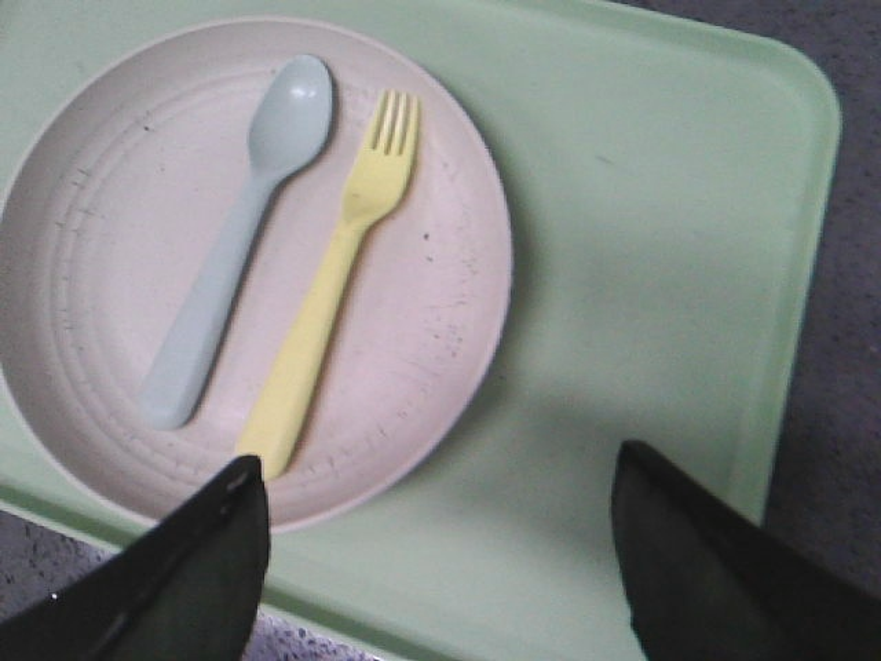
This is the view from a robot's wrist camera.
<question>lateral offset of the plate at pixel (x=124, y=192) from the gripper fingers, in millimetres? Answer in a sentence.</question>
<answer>The off-center distance of the plate at pixel (x=124, y=192) from the gripper centerline is 134 millimeters left.</answer>
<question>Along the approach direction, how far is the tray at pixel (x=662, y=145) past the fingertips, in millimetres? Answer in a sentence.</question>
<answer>Moving straight along its axis, the tool tip reaches the level of the tray at pixel (x=662, y=145) after 187 millimeters.</answer>
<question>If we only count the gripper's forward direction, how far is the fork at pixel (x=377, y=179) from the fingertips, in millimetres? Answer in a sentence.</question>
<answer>Looking down the gripper's axis, the fingertips are behind the fork at pixel (x=377, y=179) by 179 millimeters.</answer>
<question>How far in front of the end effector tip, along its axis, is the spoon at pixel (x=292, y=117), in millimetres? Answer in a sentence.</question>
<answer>Moving straight along its axis, the tool tip reaches the level of the spoon at pixel (x=292, y=117) after 190 millimeters.</answer>
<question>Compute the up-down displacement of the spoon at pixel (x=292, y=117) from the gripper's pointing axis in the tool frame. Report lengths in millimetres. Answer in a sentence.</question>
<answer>In gripper coordinates, the vertical delta from the gripper's pointing axis to the spoon at pixel (x=292, y=117) is 49 millimeters up.</answer>
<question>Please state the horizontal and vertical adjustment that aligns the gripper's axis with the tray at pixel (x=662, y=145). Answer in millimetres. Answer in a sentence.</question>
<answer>The alignment correction needed for the tray at pixel (x=662, y=145) in the gripper's frame is 88 millimeters right and 38 millimeters up.</answer>
